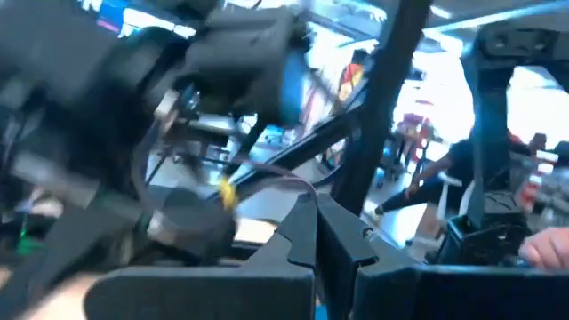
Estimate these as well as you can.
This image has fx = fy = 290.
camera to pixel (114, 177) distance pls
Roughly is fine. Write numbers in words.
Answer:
fifteen centimetres
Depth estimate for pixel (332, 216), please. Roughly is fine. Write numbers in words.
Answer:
nine centimetres
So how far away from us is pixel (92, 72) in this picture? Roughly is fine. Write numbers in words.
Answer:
eleven centimetres
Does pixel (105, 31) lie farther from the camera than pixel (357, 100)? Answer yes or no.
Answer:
no
